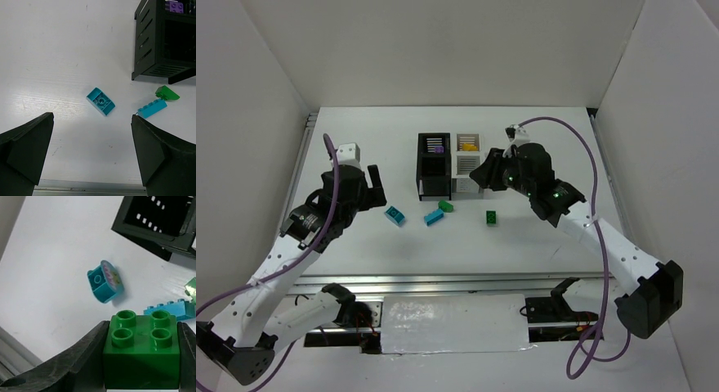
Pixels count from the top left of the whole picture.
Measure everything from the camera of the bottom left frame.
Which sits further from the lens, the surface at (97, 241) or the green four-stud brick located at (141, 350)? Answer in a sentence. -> Of the two, the green four-stud brick located at (141, 350) and the surface at (97, 241), the farther is the surface at (97, 241).
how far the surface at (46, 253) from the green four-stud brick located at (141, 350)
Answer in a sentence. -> Going straight from the surface at (46, 253) to the green four-stud brick located at (141, 350) covers 53.6 centimetres.
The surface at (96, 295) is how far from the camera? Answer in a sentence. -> From where the picture was taken, the surface at (96, 295) is about 46.3 centimetres away.
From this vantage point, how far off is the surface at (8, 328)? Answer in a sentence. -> Seen from the camera, the surface at (8, 328) lies at a depth of 67.1 centimetres.
